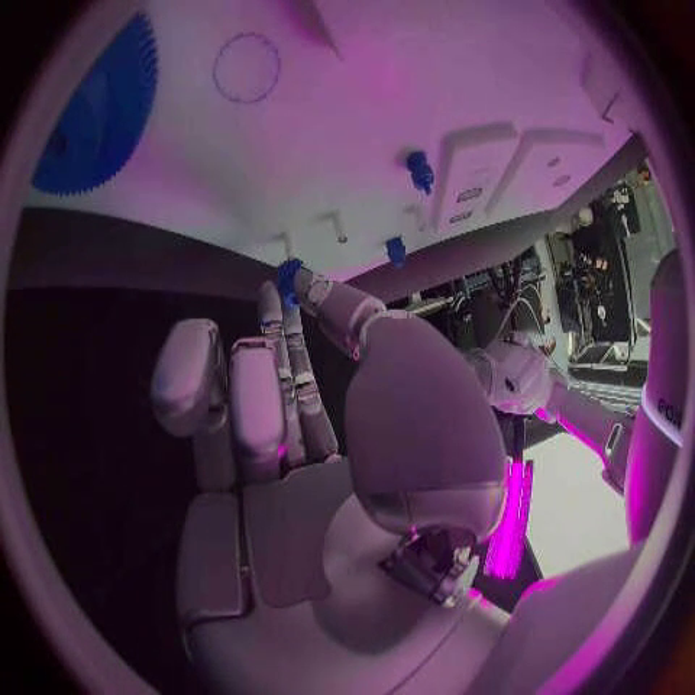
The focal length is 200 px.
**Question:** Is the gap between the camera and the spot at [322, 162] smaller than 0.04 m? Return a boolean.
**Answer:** false

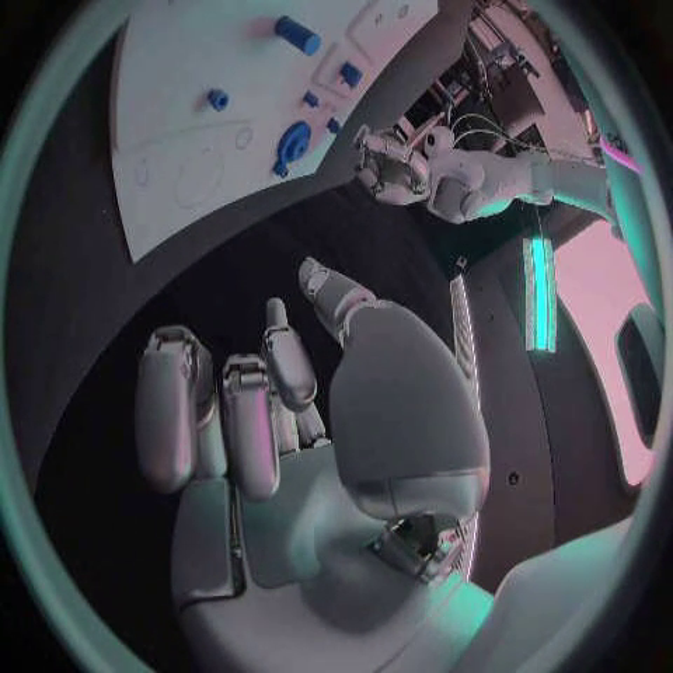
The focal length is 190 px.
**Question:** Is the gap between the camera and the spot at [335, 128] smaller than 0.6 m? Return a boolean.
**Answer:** true

